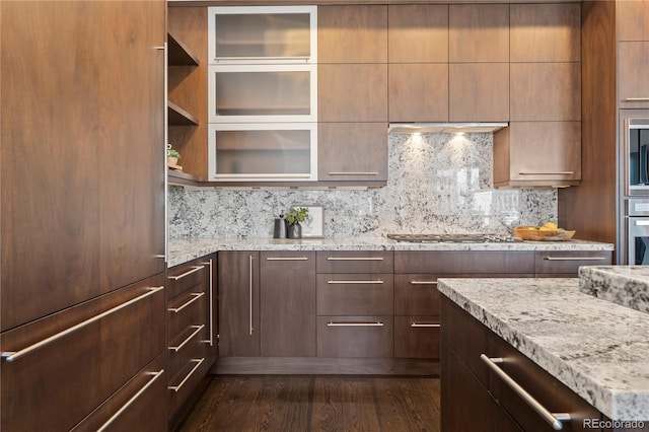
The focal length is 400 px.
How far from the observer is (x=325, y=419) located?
2.08 m

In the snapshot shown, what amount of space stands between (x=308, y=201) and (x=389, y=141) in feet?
2.69

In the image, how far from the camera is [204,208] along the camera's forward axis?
3.20 metres

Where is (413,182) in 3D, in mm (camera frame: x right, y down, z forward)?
(721, -276, 3219)

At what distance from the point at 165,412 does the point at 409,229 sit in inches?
86.1

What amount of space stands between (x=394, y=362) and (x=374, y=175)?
1.29 metres

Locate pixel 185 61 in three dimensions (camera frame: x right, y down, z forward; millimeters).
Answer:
(-986, -1094, 2801)

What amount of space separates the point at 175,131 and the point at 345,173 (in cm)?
128

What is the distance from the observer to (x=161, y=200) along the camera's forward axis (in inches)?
63.2

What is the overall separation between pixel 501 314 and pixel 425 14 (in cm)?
260

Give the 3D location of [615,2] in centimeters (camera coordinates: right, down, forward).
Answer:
(188, -138, 256)

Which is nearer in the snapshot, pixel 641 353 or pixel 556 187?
pixel 641 353

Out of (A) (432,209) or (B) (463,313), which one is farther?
(A) (432,209)

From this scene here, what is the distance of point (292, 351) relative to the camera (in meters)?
2.61

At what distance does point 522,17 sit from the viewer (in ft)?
9.39

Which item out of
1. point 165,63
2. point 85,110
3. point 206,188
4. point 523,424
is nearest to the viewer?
point 523,424

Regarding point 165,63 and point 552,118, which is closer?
point 165,63

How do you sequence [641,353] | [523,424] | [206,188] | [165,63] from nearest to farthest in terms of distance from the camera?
1. [641,353]
2. [523,424]
3. [165,63]
4. [206,188]

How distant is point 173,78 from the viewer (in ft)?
9.51

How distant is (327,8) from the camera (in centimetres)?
284

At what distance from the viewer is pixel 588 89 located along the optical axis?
110 inches

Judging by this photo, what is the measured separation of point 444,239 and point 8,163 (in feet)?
8.13

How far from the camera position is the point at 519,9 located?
9.39ft
